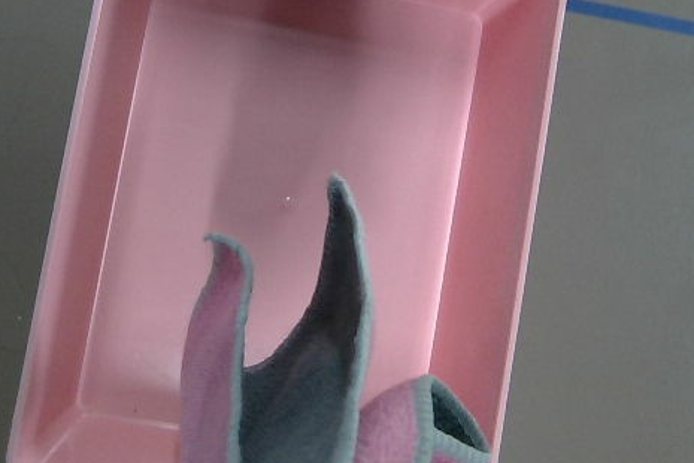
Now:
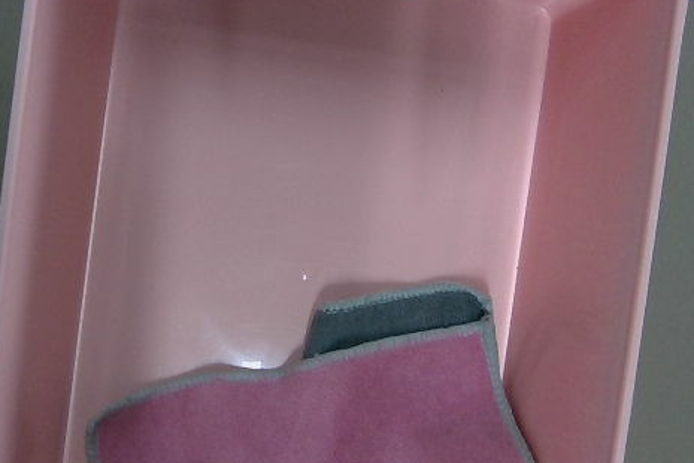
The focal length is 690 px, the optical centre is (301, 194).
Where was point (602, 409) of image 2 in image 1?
[504, 299]
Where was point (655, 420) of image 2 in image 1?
[560, 345]
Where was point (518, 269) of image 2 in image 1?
[454, 217]
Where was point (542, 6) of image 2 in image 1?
[475, 13]
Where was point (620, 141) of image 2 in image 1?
[524, 105]
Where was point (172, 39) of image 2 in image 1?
[192, 23]
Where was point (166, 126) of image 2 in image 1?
[183, 89]
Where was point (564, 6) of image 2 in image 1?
[490, 13]
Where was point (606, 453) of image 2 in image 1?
[506, 329]
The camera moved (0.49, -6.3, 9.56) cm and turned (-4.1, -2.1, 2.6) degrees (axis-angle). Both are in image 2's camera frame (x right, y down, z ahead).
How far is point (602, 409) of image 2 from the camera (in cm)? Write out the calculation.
Same point in image 1: (504, 299)
Lens distortion: small
Corrected for the turn = (504, 299) rotated by (4.1, 2.1, -2.6) degrees = (534, 240)
Parallax in y = 240 - 409 = -169 px
Pixels from centre = 240 - 194 = 46 px
Depth = (focal length × move down - pixels from centre × move ahead) / parallax = (690 × (-6.3) - 46 × 9.56) / (-169) = (-4347 - 439.76) / (-169) = -4786.76 / (-169) = 28.3 cm
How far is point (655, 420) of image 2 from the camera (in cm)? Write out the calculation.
Same point in image 1: (560, 345)
Lens distortion: small
Corrected for the turn = (560, 345) rotated by (4.1, 2.1, -2.6) degrees = (591, 283)
Parallax in y = 283 - 420 = -137 px
Pixels from centre = 283 - 194 = 89 px
Depth = (focal length × move down - pixels from centre × move ahead) / parallax = (690 × (-6.3) - 89 × 9.56) / (-137) = (-4347 - 850.84) / (-137) = -5197.84 / (-137) = 37.9 cm
